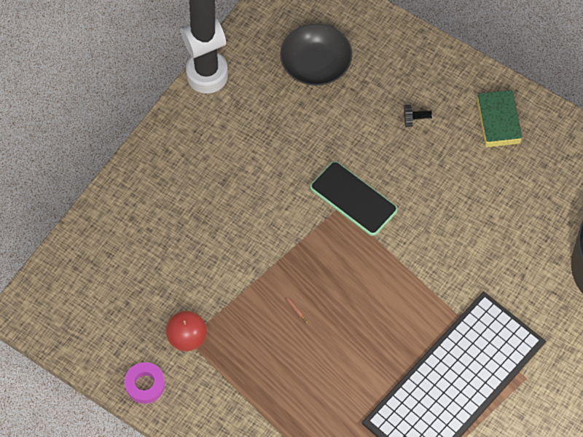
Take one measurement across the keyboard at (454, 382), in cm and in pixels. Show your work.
Physical span: about 13.1 cm
Edge pixels: (424, 354), (484, 410)
Span in pixels = sqrt((484 - 424)^2 + (410 - 354)^2) = 82 px
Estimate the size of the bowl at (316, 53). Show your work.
Physical span: about 12.4 cm
Edge pixels: (281, 61), (351, 47)
Span in pixels = sqrt((351 - 281)^2 + (61 - 47)^2) = 71 px
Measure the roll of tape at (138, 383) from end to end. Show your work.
Physical span: about 6.4 cm
Edge pixels: (124, 383), (165, 383)
Span in pixels = 165 - 124 = 41 px
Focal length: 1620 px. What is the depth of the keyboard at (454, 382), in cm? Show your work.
Distance = focal length * physical span / span in pixels = 1620 * 13.1 / 82 = 258.8 cm
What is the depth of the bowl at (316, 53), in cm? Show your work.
Distance = focal length * physical span / span in pixels = 1620 * 12.4 / 71 = 282.9 cm
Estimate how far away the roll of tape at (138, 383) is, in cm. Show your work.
Distance = focal length * physical span / span in pixels = 1620 * 6.4 / 41 = 252.9 cm
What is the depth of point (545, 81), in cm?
352.6
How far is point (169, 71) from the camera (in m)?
3.543
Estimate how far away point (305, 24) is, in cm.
287.1
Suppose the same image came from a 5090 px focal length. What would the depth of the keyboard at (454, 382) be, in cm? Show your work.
Distance = focal length * physical span / span in pixels = 5090 * 13.1 / 82 = 813.2 cm
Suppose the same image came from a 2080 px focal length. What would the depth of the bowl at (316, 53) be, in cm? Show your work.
Distance = focal length * physical span / span in pixels = 2080 * 12.4 / 71 = 363.3 cm
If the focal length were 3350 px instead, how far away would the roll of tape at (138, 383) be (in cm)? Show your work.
Distance = focal length * physical span / span in pixels = 3350 * 6.4 / 41 = 522.9 cm
